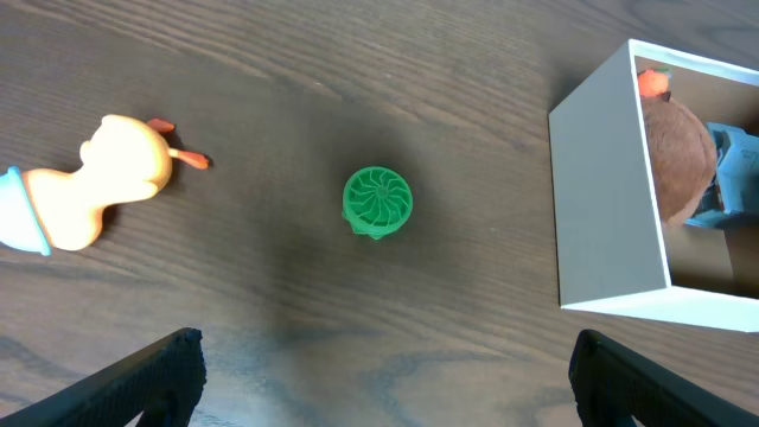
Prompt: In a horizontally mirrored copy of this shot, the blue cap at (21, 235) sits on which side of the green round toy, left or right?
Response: right

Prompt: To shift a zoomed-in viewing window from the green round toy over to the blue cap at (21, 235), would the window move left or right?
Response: left

